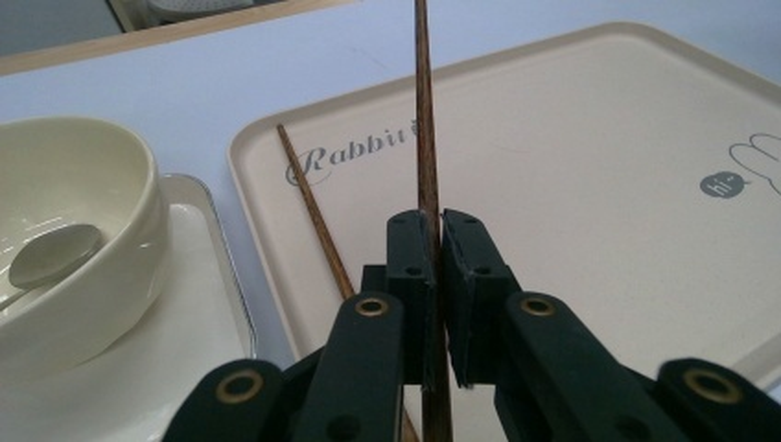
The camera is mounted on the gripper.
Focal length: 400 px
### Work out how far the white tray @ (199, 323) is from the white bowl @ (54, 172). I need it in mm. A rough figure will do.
103 millimeters

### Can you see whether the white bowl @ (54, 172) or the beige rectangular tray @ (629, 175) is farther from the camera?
the beige rectangular tray

